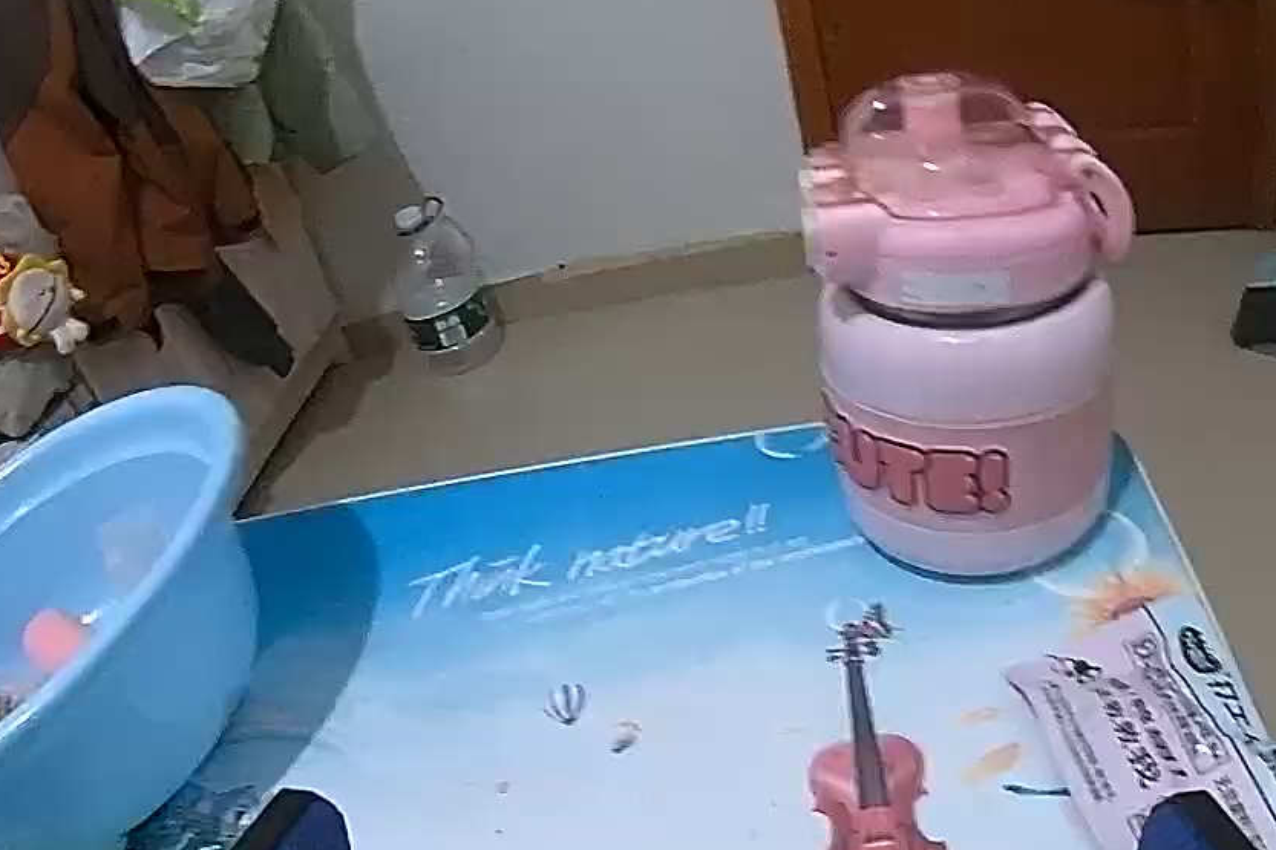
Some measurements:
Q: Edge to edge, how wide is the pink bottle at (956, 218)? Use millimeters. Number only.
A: 94
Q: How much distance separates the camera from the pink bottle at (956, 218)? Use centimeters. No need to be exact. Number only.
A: 25
